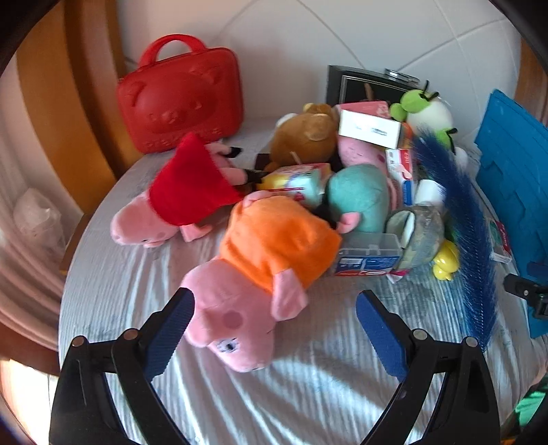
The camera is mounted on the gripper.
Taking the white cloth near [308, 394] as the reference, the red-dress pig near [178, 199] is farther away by 79 millimetres.
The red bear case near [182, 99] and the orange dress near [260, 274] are 426 millimetres apart.
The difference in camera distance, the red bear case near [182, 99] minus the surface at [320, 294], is 170 millimetres.
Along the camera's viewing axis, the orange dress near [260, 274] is 168 millimetres out.
